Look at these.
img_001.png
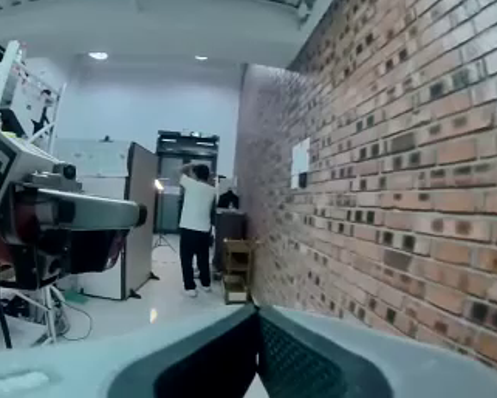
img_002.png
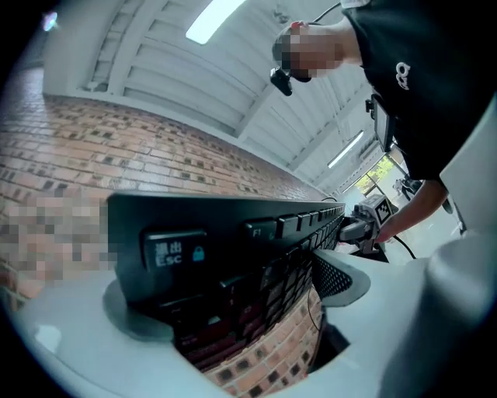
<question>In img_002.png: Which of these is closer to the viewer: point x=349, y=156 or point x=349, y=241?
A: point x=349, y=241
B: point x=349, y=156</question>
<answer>A: point x=349, y=241</answer>
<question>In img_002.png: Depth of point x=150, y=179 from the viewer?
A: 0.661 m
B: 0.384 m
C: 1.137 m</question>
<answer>B: 0.384 m</answer>
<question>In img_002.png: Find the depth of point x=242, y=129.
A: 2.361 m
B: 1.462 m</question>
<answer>B: 1.462 m</answer>
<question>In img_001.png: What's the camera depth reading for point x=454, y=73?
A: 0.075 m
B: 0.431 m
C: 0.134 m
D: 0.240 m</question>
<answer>B: 0.431 m</answer>
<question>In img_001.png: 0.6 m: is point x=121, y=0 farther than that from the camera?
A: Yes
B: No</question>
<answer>A: Yes</answer>
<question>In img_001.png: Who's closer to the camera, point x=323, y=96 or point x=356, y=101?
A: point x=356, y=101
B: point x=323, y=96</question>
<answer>A: point x=356, y=101</answer>
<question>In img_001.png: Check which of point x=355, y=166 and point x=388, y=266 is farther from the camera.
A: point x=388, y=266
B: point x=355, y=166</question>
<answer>B: point x=355, y=166</answer>
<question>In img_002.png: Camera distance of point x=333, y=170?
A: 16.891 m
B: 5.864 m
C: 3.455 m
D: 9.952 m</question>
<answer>C: 3.455 m</answer>
